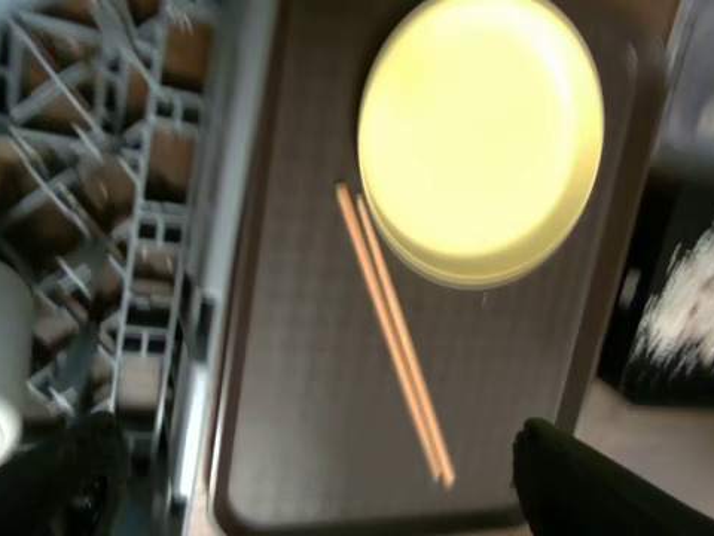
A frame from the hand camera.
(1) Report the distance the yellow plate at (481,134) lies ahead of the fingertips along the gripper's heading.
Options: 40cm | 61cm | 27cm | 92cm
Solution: 27cm
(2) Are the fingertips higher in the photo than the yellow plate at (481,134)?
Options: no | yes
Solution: no
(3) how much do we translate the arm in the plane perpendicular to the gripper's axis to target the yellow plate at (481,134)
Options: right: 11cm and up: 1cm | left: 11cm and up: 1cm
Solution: right: 11cm and up: 1cm
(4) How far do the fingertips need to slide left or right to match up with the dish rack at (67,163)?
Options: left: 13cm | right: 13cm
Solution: left: 13cm
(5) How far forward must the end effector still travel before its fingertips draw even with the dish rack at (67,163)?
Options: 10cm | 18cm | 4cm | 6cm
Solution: 18cm
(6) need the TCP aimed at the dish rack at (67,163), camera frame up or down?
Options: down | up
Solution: up
